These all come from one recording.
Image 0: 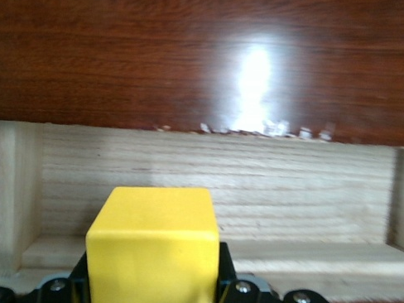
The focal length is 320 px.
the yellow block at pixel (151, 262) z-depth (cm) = 11.8
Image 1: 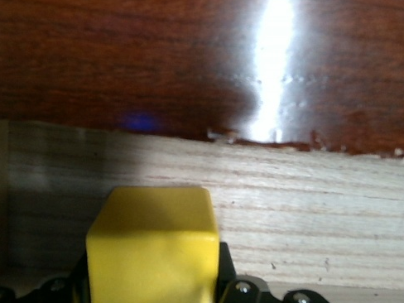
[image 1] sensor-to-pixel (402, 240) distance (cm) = 18.9
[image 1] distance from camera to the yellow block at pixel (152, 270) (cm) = 11.9
